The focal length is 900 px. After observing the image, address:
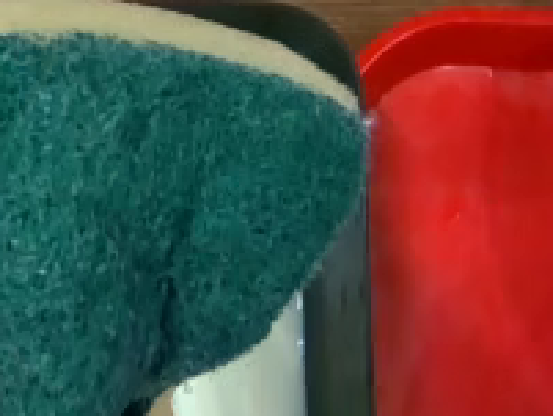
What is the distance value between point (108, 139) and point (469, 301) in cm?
22.6

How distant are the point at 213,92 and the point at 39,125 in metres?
0.016

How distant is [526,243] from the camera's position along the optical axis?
295 millimetres

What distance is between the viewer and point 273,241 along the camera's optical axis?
0.285ft

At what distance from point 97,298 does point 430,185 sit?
0.731 ft

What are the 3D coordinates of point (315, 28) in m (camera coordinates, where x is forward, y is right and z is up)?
(0.251, 0.010, 0.049)

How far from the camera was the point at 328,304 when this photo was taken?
26.1cm

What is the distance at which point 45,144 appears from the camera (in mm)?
73

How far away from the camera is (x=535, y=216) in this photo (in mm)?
297

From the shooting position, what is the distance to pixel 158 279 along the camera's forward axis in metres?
0.083

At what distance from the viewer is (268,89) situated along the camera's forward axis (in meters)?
0.081

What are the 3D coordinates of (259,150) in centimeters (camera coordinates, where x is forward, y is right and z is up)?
(8.2, -0.2, 0.5)

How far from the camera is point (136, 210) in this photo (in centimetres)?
7.9

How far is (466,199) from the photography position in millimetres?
294

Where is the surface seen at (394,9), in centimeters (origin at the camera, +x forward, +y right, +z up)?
(30.4, 3.7, 6.5)
